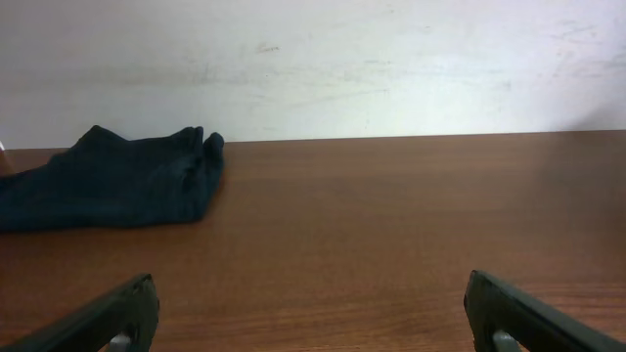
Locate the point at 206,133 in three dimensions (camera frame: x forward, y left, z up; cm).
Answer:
(62.5, 21.3, 8.6)

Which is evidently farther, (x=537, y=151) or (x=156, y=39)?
(x=537, y=151)

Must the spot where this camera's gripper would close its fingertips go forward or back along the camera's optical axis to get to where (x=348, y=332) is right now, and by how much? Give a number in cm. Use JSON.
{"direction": "forward", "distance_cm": 17.4}

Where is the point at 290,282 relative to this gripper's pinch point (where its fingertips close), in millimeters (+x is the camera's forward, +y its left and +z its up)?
(224, 24, -72)

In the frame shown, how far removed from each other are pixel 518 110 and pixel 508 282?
456 millimetres

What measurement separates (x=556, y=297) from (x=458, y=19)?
464 mm

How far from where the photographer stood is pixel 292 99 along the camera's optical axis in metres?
0.60

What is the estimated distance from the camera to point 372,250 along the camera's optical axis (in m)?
0.36

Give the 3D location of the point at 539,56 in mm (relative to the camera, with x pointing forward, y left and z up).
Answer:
(587, -420, 226)

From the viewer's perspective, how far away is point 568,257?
0.34 m

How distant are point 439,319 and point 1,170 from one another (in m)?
0.71

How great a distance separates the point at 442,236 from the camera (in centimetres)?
37.7

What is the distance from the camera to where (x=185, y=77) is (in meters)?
0.57

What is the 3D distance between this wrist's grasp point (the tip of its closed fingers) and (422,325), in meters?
0.22

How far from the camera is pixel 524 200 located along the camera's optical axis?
1.439 ft

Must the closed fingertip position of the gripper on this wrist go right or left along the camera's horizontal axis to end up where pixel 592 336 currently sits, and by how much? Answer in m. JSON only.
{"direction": "right", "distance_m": 0.052}

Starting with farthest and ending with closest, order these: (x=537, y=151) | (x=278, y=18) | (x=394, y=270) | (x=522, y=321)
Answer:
(x=537, y=151)
(x=278, y=18)
(x=394, y=270)
(x=522, y=321)

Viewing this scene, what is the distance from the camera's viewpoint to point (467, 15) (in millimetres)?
546

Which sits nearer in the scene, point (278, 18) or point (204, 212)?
point (204, 212)

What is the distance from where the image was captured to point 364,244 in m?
0.36

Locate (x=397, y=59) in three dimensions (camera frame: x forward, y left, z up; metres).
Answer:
(0.576, -0.150, 0.214)

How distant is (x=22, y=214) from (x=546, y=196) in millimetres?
686

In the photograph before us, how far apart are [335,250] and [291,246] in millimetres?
49

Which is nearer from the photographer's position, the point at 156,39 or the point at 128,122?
the point at 156,39

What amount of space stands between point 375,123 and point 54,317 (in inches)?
21.71

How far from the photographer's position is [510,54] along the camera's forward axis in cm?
58.2

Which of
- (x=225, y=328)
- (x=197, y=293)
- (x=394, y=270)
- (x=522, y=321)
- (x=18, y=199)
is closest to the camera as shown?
(x=522, y=321)
